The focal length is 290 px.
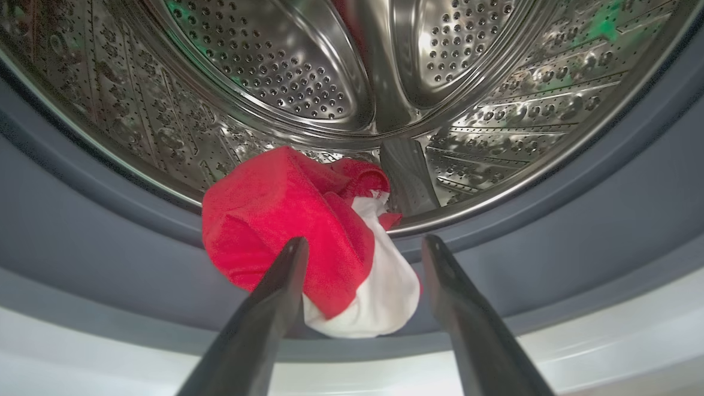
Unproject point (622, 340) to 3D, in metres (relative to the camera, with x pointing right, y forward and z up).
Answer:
(0.165, 0.162, -0.087)

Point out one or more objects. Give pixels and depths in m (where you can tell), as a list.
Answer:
- grey gasket [69,226]: 0.139 m
- drum [268,65]

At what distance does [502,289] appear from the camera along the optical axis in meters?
0.157

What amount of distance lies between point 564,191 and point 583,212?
0.055 ft

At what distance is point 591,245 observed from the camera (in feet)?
0.433

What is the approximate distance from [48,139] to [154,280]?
9.1 cm

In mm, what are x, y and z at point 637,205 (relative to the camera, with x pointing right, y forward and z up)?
(125, 117, -3)

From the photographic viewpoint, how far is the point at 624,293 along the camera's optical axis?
0.373 feet

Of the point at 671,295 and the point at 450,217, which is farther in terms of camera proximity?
the point at 450,217

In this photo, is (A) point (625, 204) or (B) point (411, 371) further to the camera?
(B) point (411, 371)

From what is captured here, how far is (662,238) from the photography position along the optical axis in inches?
4.13

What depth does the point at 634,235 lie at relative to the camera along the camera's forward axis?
0.116 meters

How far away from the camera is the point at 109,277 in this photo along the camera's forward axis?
14.2cm

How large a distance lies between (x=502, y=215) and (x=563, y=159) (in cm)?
4.7

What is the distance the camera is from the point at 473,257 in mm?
179

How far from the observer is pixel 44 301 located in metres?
0.116

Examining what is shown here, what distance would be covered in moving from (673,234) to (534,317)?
68 mm

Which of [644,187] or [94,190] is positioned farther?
[94,190]
